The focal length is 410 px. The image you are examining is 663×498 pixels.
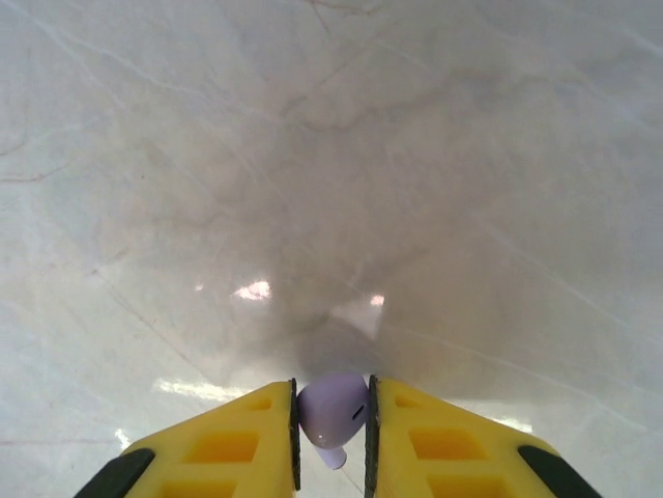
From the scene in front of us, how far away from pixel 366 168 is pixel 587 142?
0.036m

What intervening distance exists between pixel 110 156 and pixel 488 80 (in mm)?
71

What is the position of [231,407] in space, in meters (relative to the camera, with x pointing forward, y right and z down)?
(0.076, -0.018, 0.029)

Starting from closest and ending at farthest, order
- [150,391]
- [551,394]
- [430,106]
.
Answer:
[430,106] → [551,394] → [150,391]

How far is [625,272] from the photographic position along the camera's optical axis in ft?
0.240

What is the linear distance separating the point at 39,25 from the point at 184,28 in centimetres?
2.8

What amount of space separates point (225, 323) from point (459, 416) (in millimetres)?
54

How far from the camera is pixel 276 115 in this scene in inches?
2.81

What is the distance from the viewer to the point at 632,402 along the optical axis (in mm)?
86

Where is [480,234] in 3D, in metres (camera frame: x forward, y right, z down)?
(0.075, 0.028, -0.003)

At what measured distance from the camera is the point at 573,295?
0.077 metres

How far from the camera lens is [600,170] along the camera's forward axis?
6.6cm

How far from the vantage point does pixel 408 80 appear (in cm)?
6.5

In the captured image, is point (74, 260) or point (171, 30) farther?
point (74, 260)

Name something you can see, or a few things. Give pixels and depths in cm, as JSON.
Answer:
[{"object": "lavender earbud", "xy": [333, 407], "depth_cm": 8.6}]

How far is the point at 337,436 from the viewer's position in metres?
0.087

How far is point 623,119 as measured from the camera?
0.204 feet

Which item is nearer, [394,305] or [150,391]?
[394,305]
